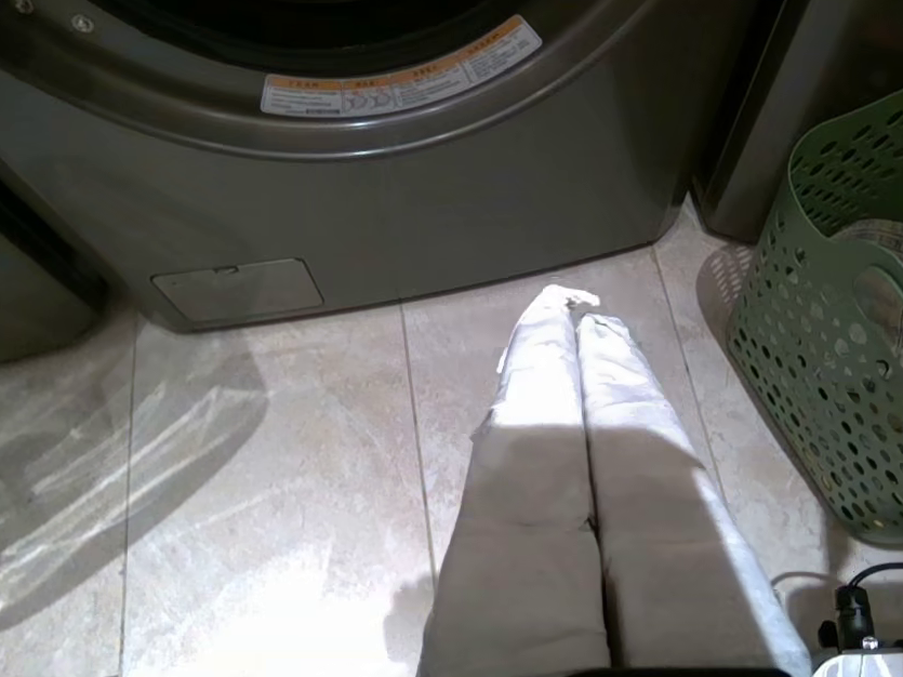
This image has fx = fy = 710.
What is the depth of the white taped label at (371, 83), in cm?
58.9
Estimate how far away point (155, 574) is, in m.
0.744
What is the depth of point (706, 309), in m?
0.876
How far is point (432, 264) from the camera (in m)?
0.800
